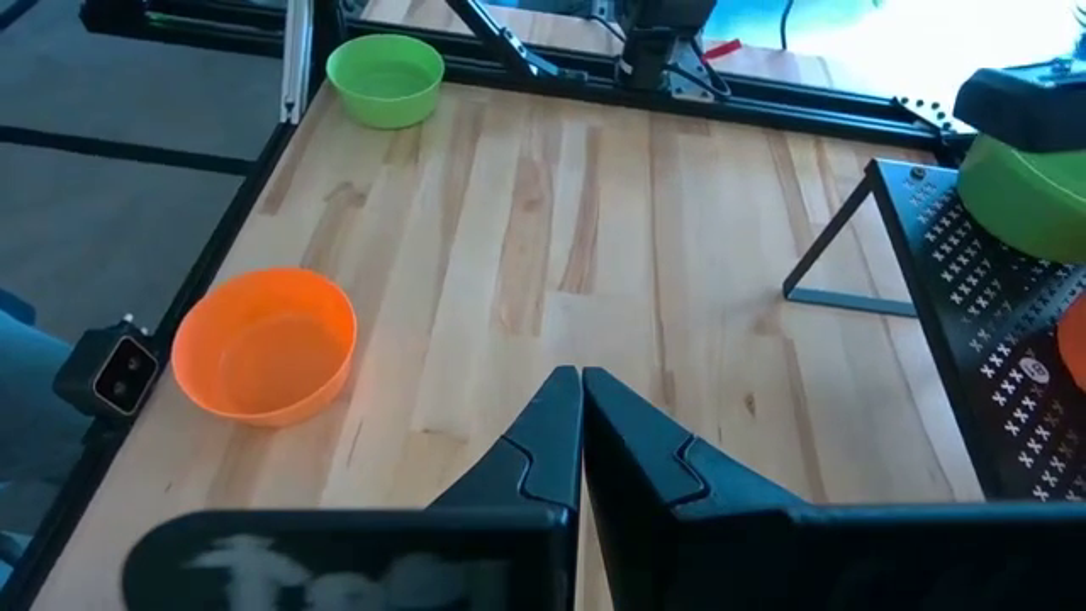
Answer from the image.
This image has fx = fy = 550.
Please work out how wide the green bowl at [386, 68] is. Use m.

Roughly 0.116 m.

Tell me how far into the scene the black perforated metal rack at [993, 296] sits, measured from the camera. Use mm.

322 mm or so.

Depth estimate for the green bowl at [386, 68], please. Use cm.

I'd say 62.3 cm.

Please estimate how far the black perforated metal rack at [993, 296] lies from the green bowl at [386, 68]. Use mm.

That's roughly 596 mm.

